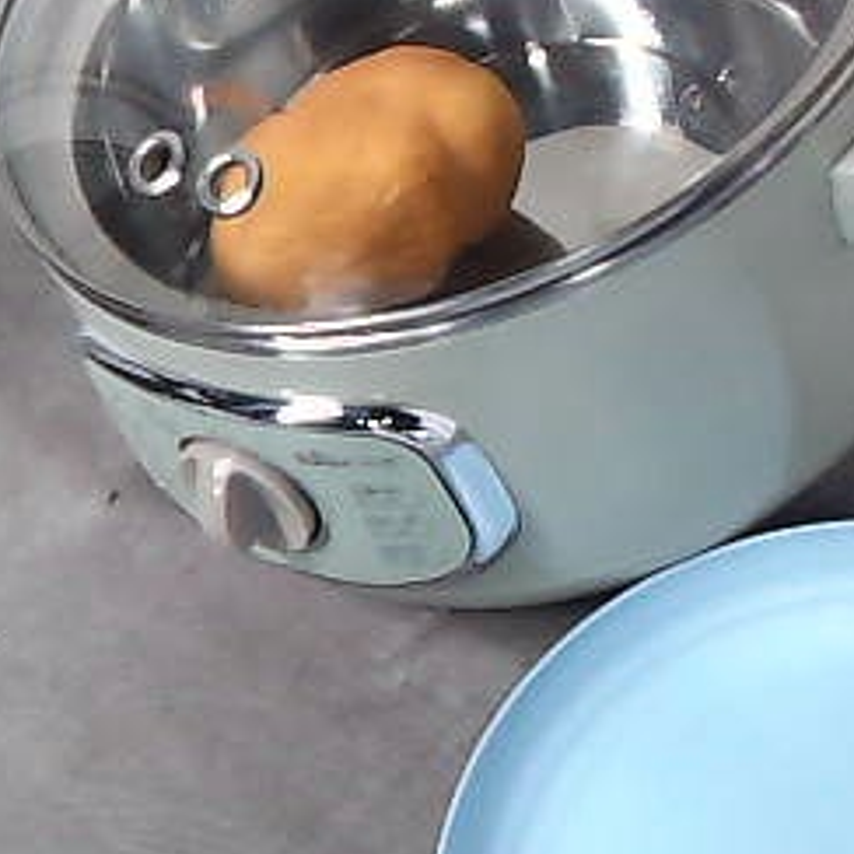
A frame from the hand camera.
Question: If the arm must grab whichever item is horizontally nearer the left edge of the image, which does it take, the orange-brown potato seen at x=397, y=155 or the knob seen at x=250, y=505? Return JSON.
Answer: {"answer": "the knob"}

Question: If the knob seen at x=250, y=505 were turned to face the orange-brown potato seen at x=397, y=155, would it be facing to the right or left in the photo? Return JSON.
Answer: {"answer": "right"}

